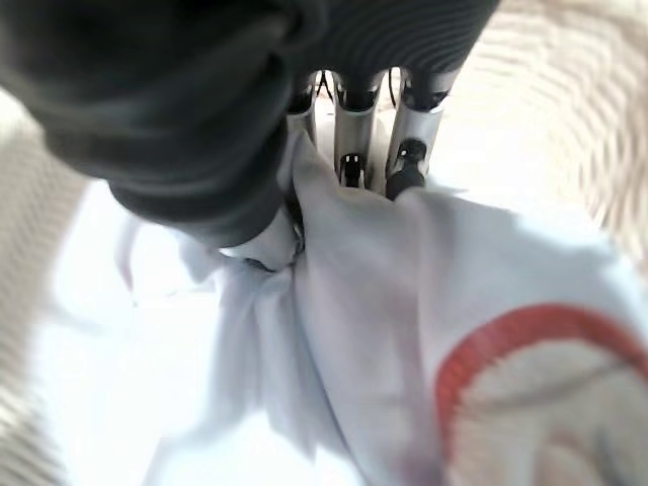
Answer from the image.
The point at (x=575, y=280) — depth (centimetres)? I'd estimate 10.6cm.
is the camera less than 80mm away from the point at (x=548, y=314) No
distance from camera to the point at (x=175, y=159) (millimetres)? Its depth is about 62mm.
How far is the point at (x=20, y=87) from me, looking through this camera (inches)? That's 1.9in.
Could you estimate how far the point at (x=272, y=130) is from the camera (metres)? The point at (x=272, y=130) sits about 0.077m away.
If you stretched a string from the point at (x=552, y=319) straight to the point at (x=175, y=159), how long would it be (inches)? Somewhere around 4.8in.
